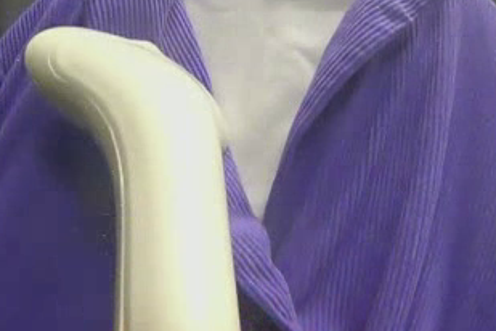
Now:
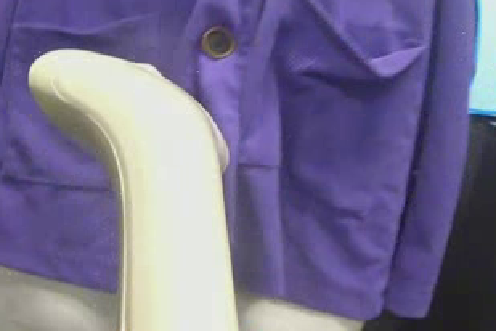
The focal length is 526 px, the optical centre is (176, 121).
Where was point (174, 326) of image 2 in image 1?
moved
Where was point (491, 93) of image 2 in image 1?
out of view
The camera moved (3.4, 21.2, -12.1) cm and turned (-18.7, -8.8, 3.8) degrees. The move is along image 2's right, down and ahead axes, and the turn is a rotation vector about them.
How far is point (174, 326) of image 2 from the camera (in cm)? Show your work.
In image 1: it moved, so can't triangulate
Depth ≈ 11.2 cm
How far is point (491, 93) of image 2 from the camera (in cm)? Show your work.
In image 1: out of view, so can't triangulate
Depth ≈ 74.8 cm
